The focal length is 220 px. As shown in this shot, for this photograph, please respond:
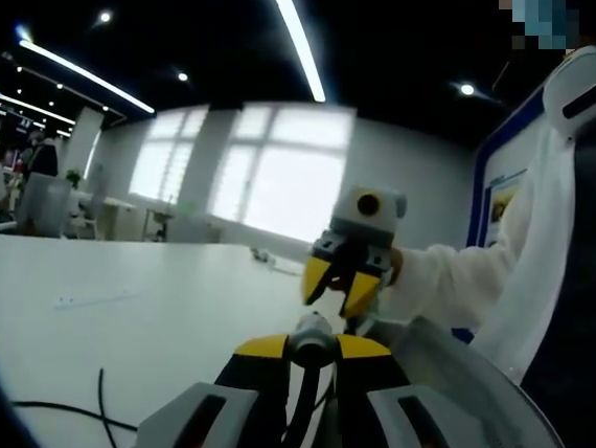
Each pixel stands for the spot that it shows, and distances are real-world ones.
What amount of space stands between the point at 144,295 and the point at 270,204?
219.0 cm

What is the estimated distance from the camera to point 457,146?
6.904ft

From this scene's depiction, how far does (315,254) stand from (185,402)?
0.169 metres

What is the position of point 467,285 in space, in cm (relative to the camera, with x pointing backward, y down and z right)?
(-27.9, 9.9, 28.3)

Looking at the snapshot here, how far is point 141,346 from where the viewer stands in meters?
0.310

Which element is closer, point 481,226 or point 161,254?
point 161,254

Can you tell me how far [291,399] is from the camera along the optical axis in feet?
1.005

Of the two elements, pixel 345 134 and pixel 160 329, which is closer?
pixel 160 329

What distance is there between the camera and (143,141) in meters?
3.495

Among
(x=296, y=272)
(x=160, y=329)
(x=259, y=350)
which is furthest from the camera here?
(x=296, y=272)

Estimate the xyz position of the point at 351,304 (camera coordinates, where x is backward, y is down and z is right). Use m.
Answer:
(-0.159, 0.062, 0.041)

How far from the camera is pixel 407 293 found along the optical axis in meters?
0.298

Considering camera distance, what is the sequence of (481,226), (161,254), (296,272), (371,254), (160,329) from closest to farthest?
1. (371,254)
2. (160,329)
3. (161,254)
4. (296,272)
5. (481,226)

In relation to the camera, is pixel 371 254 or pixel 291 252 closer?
pixel 371 254

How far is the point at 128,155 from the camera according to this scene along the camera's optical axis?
11.864 feet

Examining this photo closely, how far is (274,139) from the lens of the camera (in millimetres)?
2721

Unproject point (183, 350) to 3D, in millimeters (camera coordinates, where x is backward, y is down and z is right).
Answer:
(-363, 258, -245)

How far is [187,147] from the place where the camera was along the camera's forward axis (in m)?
3.110

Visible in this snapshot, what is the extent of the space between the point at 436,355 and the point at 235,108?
11.566 feet

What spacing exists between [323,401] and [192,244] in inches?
58.27

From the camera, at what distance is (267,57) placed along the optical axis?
6.741 ft

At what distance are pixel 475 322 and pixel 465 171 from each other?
2.628 metres

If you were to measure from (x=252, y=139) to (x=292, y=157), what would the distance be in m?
0.657
